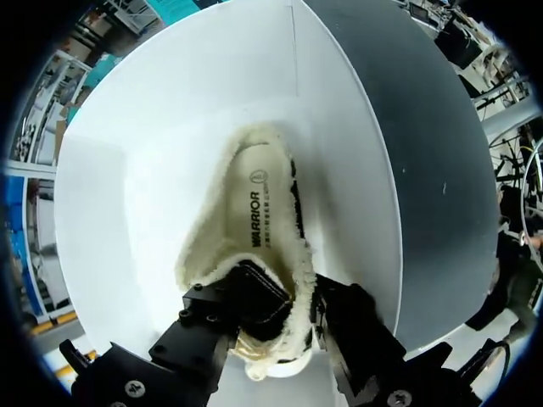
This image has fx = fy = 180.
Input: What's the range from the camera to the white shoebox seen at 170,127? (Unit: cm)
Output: 19 cm
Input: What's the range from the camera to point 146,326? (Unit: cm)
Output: 19 cm
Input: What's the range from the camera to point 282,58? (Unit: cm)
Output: 11 cm
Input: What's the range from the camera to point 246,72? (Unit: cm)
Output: 13 cm
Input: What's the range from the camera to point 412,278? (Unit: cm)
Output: 17 cm
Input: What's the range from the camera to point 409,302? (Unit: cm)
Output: 16 cm
